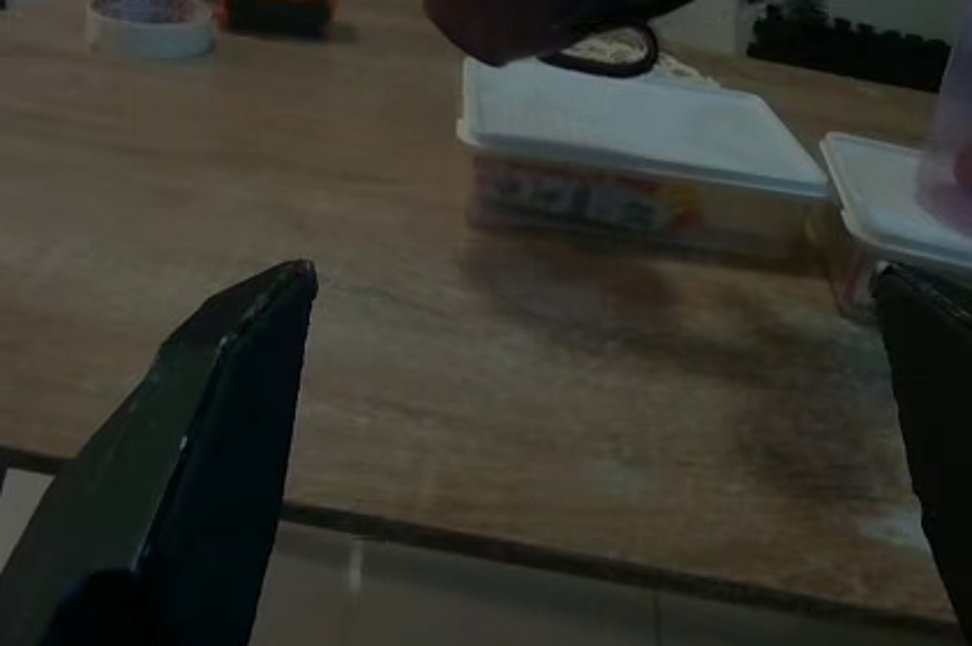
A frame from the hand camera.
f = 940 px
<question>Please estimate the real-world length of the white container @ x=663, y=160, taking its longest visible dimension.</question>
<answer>18.6 centimeters.</answer>
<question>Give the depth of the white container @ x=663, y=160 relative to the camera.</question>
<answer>46.2 centimeters.</answer>
